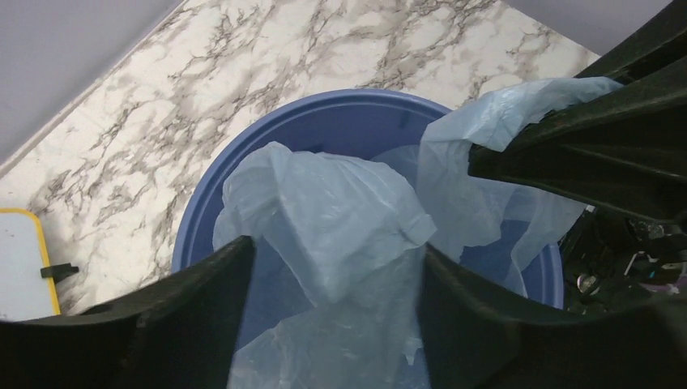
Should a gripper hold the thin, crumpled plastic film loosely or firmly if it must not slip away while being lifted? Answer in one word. Firmly
Say the depth of pixel (204, 113). Give it in cm. Tell me briefly. Roughly 54.9 cm from the viewpoint.
Distance of the bin at (324, 109) from the lens? Give it in cm. Tell me briefly. 25.6 cm.
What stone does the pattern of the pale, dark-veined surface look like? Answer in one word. Marble
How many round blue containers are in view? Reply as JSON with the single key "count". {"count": 1}
For this image, determine the depth of pixel (514, 91). Give it in cm. Tell me briefly. Maybe 11.6 cm.
